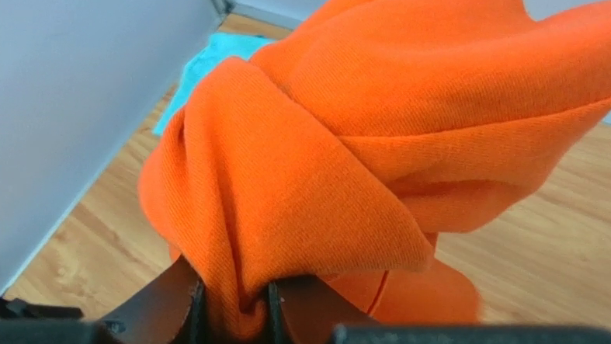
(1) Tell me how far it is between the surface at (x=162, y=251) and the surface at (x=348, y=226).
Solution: 0.634 m.
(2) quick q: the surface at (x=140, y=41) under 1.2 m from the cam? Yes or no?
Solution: Yes.
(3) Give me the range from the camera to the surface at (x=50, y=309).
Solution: 0.514 m.
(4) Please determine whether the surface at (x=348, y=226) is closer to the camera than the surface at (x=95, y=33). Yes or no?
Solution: Yes.
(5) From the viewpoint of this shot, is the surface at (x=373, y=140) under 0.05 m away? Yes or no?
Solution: No.
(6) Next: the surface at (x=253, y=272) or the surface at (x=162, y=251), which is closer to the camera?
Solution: The surface at (x=253, y=272).
